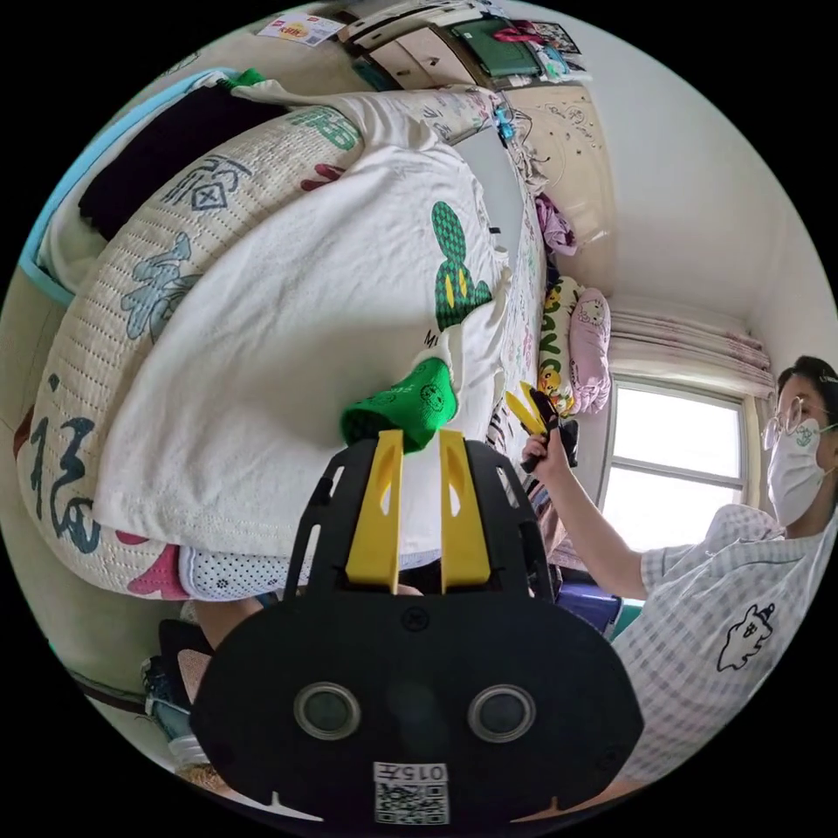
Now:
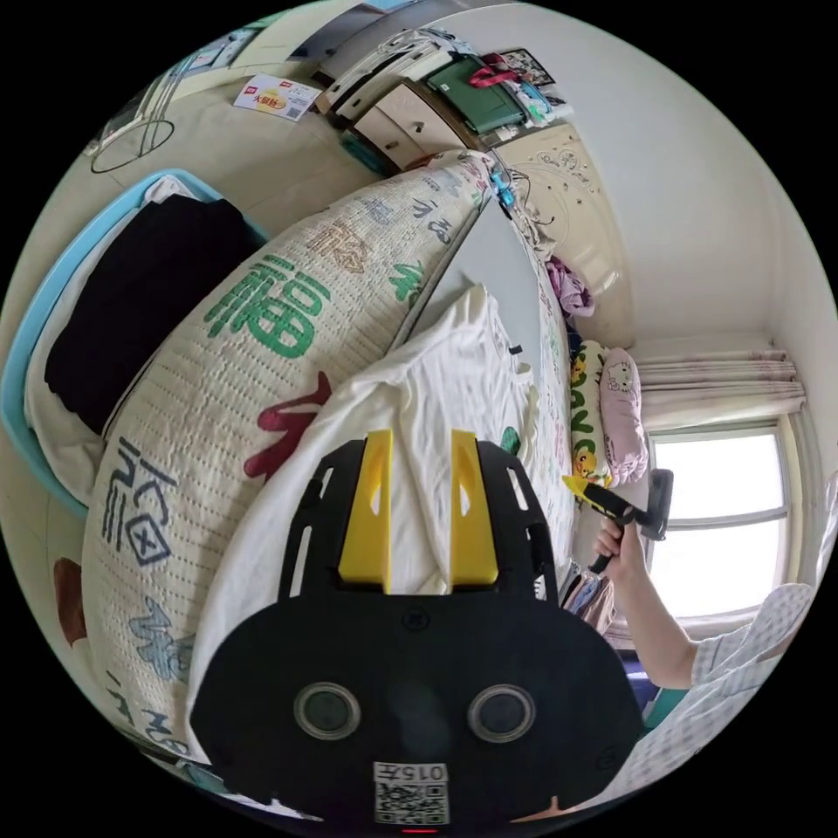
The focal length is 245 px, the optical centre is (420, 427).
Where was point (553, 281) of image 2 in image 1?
[540, 215]
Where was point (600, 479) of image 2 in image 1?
[562, 400]
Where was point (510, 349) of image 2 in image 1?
[490, 228]
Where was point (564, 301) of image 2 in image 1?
[548, 235]
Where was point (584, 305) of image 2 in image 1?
[567, 244]
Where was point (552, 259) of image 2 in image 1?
[542, 196]
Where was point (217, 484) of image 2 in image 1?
[278, 184]
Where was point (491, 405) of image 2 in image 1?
[470, 252]
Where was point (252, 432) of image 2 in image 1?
[310, 170]
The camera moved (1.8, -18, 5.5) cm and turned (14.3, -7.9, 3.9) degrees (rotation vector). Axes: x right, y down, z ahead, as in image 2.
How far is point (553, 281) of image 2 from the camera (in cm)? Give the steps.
In image 1: (540, 215)
Lens distortion: too large to triangulate
Depth by eye ≈ 116.6 cm
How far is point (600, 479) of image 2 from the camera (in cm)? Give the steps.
In image 1: (562, 400)
Lens distortion: too large to triangulate
Depth by eye ≈ 101.7 cm
